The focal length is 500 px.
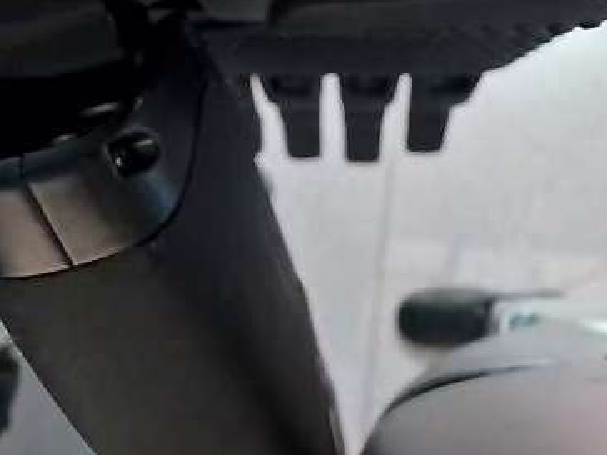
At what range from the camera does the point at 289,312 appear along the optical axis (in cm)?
8.3

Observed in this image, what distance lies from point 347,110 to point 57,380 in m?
0.11

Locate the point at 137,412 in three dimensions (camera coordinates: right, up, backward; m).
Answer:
(-0.024, -0.027, -0.074)

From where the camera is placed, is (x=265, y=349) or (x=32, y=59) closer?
(x=32, y=59)

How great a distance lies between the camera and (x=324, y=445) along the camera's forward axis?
0.310 ft

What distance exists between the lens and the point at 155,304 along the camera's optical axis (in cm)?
6.4

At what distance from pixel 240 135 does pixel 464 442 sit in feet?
0.26

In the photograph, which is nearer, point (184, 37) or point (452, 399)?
point (184, 37)

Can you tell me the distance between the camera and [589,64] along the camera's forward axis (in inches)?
21.59

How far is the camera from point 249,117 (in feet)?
0.26

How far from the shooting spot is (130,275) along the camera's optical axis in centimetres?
6.1

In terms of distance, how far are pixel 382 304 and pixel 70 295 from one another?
0.54 m

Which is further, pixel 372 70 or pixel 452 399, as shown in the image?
pixel 452 399

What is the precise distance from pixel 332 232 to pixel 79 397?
54.7 cm

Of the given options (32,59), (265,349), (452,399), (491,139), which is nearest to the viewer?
(32,59)

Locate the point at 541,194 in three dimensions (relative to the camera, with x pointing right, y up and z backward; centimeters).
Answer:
(26.3, 3.7, -54.8)

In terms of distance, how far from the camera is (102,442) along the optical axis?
0.08 m

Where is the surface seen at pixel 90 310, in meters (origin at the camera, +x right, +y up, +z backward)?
(-0.027, -0.010, -0.064)

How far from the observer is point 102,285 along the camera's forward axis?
61 millimetres

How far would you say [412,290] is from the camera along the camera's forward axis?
0.58 metres

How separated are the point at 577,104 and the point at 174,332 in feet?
1.96

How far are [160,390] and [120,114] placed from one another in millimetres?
40

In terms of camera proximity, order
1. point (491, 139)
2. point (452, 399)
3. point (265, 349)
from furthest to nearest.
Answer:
point (491, 139)
point (452, 399)
point (265, 349)
